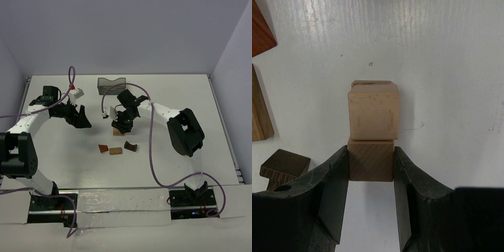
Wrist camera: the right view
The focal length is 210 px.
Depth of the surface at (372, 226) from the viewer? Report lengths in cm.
The surface at (372, 226) sits about 21.0 centimetres away.
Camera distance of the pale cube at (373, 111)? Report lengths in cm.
Looks like 12.0 centimetres.
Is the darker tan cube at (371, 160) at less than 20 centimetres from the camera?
yes
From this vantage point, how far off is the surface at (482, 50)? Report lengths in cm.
About 15.0 centimetres from the camera.
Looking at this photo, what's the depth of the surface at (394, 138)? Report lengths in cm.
It's about 12.6 centimetres away.
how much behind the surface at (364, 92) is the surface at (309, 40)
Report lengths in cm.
The surface at (309, 40) is 3.3 centimetres farther back.
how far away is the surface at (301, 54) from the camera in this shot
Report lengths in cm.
Somewhere near 15.4 centimetres.
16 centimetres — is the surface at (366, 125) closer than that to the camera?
yes
